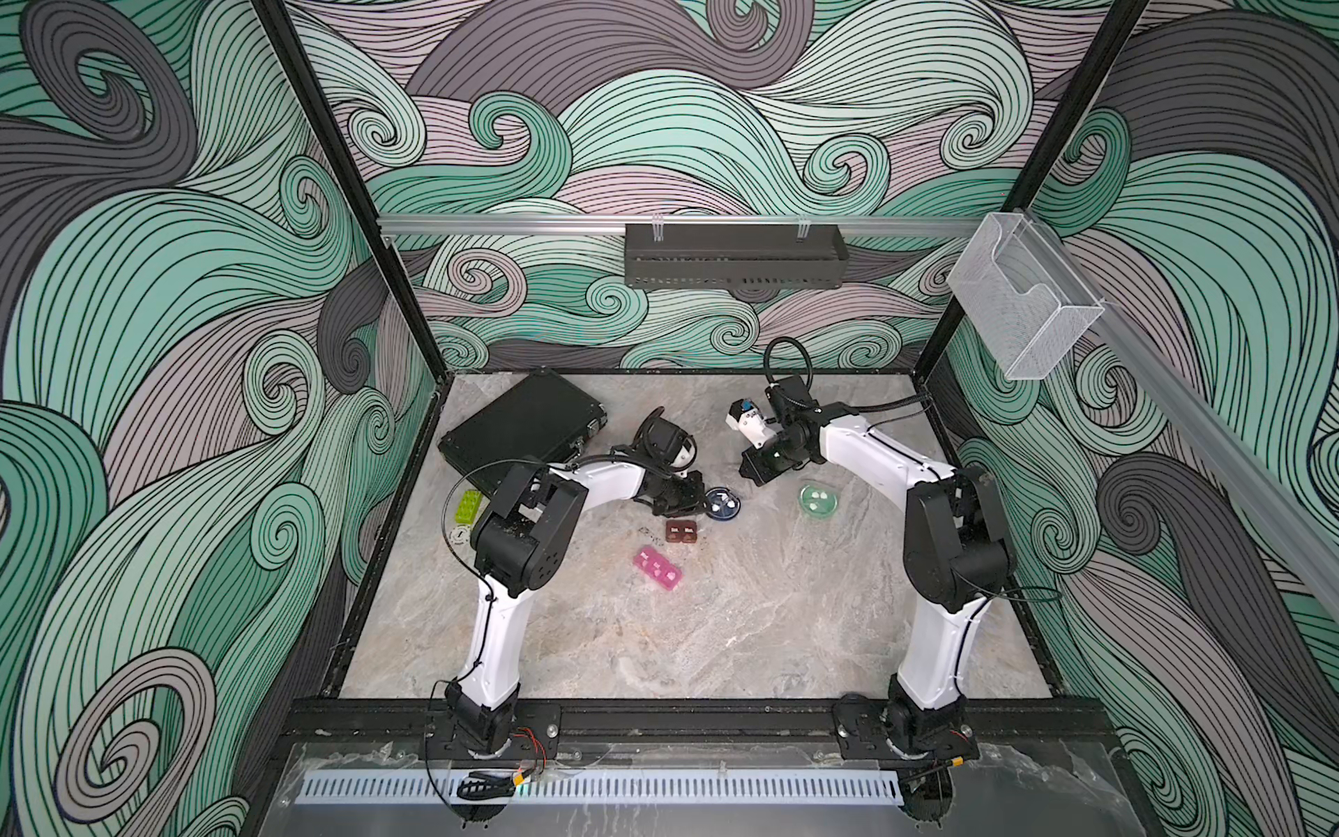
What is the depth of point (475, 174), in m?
0.912
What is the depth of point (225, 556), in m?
0.666
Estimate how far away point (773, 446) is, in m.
0.832
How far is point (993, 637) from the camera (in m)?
0.844
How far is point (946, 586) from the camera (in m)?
0.508
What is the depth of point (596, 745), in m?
0.742
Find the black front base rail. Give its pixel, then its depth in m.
(704, 718), 0.773 m
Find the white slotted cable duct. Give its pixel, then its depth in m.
(540, 787), 0.712 m
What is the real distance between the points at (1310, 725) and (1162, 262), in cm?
55.2
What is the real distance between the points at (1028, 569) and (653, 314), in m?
0.886
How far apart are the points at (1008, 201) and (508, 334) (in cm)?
104.6
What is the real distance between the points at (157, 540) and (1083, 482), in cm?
127.7
